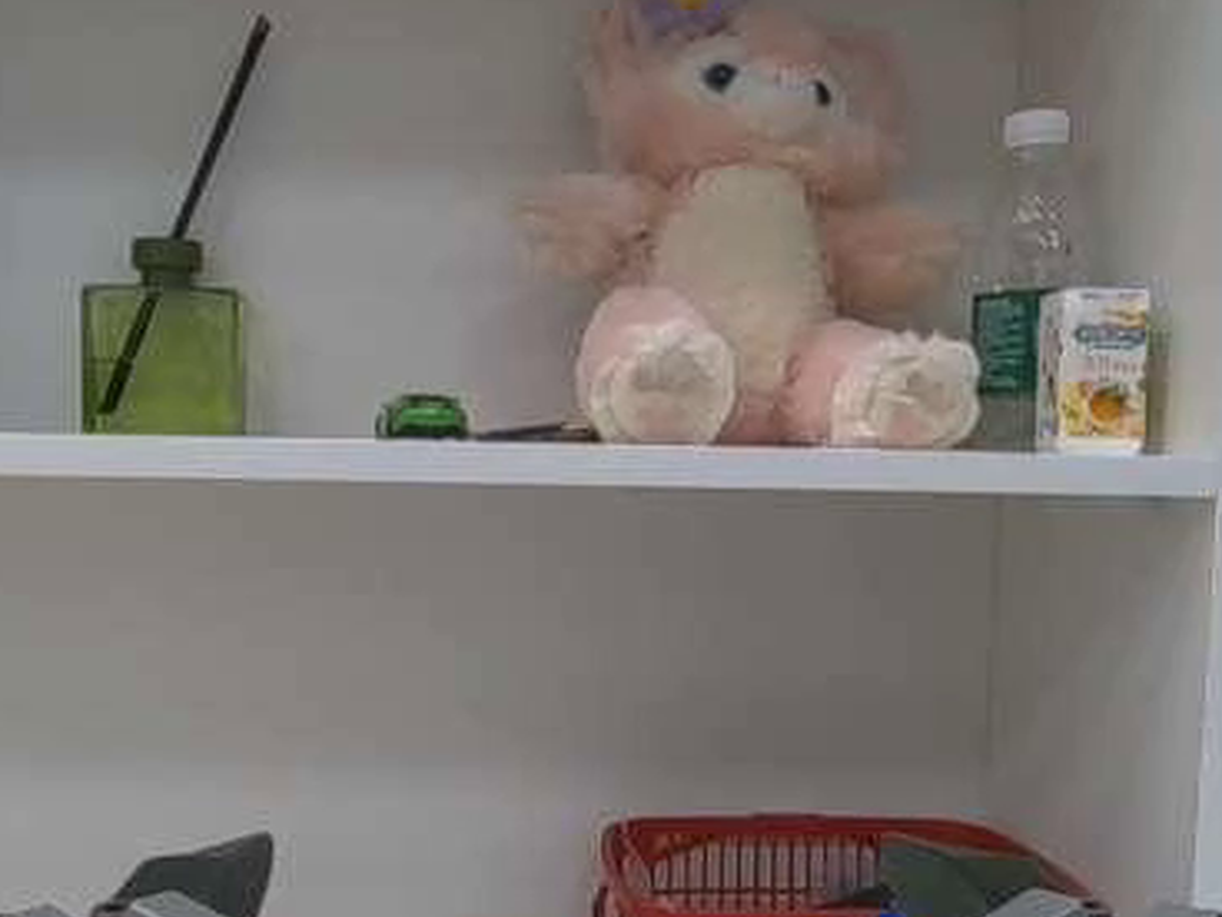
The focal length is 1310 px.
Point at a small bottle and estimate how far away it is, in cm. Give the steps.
Position in the image: (164, 333)
Edges: (84, 335), (240, 335)
Apparent span = 240 - 84 = 156 px
Actual span: about 8.9 cm
Depth = focal length * actual span / apparent span = 1310 * 8.9 / 156 = 74.7 cm
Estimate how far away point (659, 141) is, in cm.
70.7
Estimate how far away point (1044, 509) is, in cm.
75.7
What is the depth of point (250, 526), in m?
0.799
